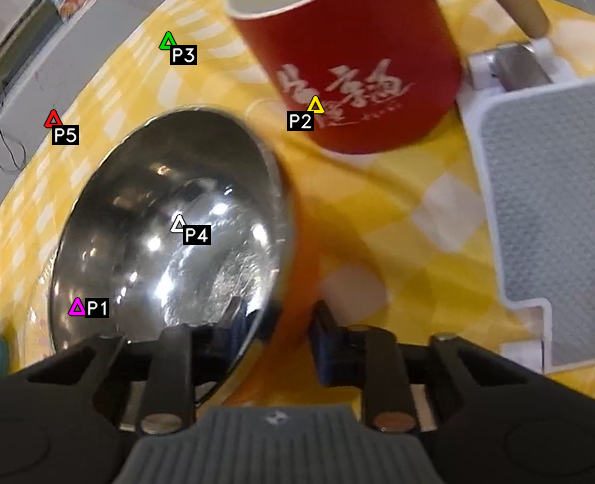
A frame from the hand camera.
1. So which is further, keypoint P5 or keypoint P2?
keypoint P5
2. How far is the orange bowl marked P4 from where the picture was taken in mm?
175
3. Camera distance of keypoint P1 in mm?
157
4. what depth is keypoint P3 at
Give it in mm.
322
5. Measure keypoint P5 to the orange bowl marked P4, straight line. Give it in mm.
1583
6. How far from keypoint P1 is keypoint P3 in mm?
274
